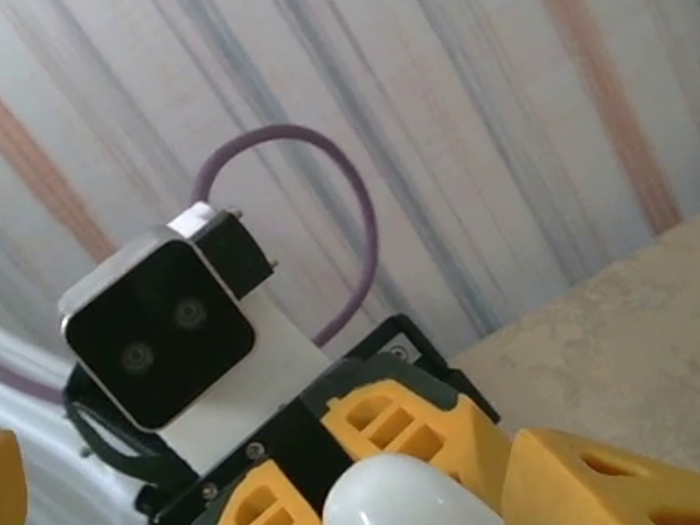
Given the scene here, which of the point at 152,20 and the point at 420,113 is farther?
the point at 420,113

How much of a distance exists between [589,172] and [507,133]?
0.344 ft

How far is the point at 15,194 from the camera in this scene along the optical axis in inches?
27.07

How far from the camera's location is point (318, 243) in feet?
2.53

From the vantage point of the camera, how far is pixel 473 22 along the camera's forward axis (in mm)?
702

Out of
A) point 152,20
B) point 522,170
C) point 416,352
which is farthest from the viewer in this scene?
point 522,170

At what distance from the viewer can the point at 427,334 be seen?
2.764ft

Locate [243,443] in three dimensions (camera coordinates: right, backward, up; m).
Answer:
(-0.030, -0.201, -0.050)

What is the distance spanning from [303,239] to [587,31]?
35.3 centimetres

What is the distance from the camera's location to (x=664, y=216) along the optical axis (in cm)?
83.3

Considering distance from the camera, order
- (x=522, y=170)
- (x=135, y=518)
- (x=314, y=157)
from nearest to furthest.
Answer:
(x=135, y=518) < (x=314, y=157) < (x=522, y=170)

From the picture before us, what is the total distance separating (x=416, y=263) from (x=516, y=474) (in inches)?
27.86

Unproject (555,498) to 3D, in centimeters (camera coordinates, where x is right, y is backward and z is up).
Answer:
(2.3, -8.6, -2.6)

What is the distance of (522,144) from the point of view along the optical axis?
767 millimetres

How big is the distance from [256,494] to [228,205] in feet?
1.91

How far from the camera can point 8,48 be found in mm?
626

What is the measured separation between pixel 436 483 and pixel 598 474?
0.129ft

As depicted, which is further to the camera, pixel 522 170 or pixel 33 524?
pixel 522 170

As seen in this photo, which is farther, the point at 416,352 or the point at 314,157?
the point at 314,157

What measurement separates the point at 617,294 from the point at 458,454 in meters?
0.63

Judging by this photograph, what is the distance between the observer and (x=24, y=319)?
0.75m

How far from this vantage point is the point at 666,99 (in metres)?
0.78

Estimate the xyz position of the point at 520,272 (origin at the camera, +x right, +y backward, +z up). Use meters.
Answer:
(0.187, -0.830, -0.009)
